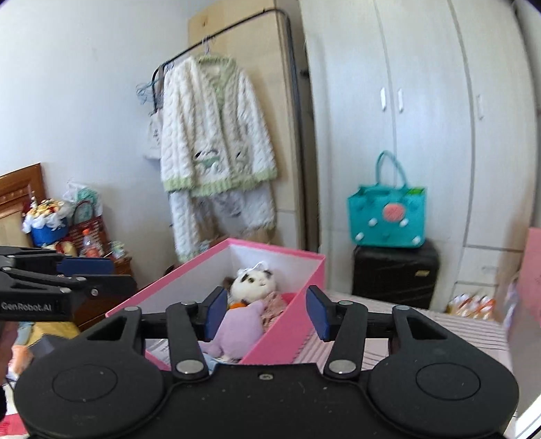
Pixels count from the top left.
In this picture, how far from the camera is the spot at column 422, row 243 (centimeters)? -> 86.0 cm.
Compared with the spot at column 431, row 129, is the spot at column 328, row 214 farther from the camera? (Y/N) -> Y.
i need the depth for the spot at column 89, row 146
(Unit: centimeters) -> 115.8 cm.
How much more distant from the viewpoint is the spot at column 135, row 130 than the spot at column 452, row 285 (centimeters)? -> 38.4 cm.
